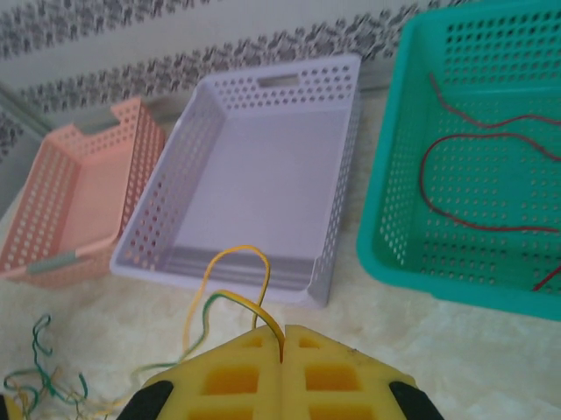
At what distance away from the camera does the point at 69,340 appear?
0.469m

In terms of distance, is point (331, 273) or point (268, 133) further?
point (268, 133)

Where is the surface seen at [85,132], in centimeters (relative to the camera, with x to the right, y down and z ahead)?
(-35.7, -14.9, 62.6)

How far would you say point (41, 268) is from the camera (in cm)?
44.3

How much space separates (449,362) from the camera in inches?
12.31

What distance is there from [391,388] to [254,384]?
1.02 inches

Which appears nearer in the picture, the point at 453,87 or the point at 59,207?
the point at 453,87

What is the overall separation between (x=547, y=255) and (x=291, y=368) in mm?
363

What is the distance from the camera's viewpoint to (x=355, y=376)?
0.224 ft

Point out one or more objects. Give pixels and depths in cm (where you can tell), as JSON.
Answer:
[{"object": "lilac basket", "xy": [342, 175], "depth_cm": 38.6}, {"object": "teal basket", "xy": [394, 175], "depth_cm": 33.9}, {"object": "yellow cable", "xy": [237, 249]}]

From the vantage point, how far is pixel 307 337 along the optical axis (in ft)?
0.272

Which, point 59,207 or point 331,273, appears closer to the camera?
point 331,273

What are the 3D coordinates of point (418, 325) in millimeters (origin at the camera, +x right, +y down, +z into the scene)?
(136, 110, 338)

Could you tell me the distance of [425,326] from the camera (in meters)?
0.334

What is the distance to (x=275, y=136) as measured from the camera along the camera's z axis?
0.536 m

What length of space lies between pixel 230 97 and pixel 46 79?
1.364 ft

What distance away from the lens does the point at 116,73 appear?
0.635m

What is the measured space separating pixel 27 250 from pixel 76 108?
1.208ft
